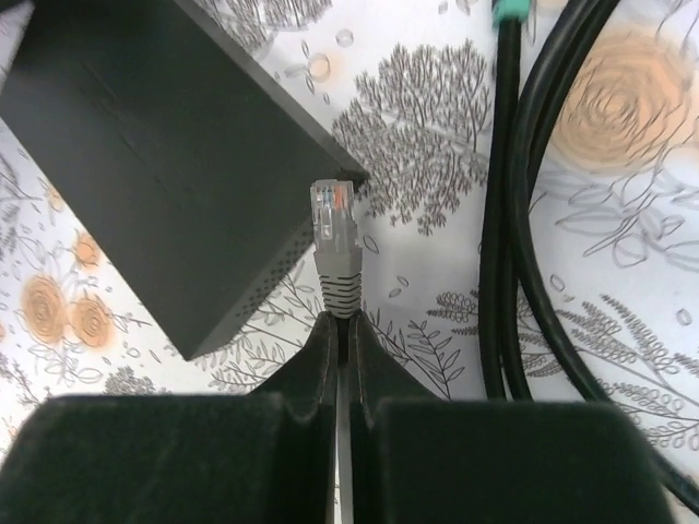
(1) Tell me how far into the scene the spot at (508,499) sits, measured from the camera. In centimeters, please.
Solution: I'd estimate 2.9 centimeters.
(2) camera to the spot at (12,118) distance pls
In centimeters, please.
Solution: I'd estimate 19.6 centimeters.
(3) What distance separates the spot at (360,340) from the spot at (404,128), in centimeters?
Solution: It comes to 7.8 centimeters.
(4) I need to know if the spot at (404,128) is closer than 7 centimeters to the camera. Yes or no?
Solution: no
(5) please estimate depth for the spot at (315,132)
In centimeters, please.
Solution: Roughly 14.3 centimeters from the viewpoint.
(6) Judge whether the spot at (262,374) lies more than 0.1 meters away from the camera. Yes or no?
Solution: yes
